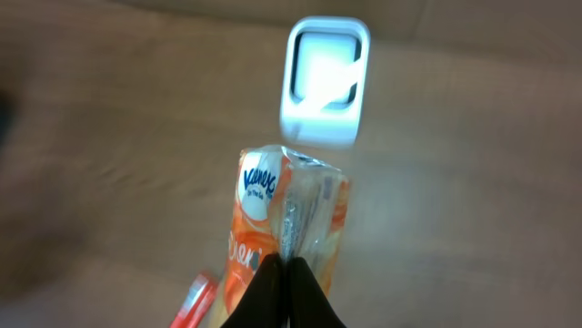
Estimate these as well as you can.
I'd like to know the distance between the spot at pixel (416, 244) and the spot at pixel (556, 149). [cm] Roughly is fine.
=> The distance is about 19 cm.
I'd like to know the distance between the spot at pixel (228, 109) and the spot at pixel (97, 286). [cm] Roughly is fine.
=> The distance is about 29 cm.
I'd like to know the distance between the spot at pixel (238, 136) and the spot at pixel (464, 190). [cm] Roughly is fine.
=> The distance is about 29 cm.
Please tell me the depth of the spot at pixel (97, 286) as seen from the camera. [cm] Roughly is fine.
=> The depth is 39 cm.
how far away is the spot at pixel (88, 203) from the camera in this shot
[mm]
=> It's 418 mm away.
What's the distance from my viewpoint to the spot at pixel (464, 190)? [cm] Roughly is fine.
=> About 34 cm.
